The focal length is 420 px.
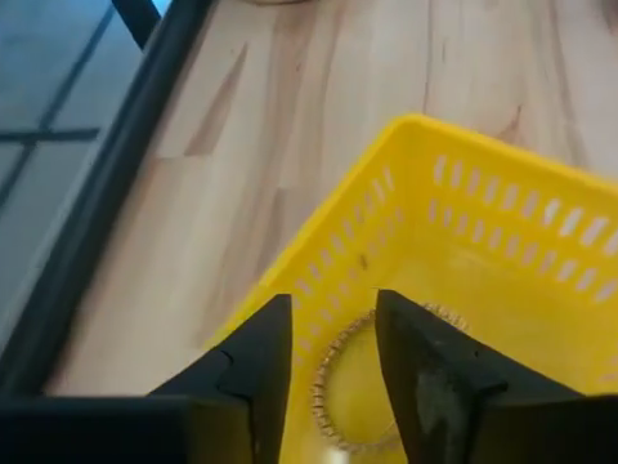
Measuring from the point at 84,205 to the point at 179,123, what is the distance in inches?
3.28

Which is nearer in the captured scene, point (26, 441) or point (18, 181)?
point (26, 441)

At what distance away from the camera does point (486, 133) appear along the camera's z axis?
0.713ft

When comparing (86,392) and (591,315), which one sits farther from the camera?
(86,392)

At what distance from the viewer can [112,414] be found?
3.4cm

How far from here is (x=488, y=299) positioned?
6.78 inches

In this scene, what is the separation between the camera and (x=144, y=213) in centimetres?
24.3

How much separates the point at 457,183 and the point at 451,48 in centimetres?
13.3

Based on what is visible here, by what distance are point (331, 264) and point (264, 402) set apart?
0.321 ft

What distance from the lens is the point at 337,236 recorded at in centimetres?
15.7

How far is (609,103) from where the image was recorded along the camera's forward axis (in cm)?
21.0

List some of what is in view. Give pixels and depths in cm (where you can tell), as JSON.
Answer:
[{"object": "yellow tray", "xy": [555, 245], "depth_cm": 15.4}, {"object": "thin bracelet", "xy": [336, 386]}]

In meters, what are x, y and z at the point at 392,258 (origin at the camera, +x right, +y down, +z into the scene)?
(0.037, 0.012, 0.189)

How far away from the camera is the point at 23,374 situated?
0.19 metres

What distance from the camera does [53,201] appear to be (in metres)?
1.54

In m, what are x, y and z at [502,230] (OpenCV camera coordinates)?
(0.076, -0.001, 0.165)

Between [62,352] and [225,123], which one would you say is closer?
[62,352]

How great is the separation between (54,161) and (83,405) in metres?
1.95
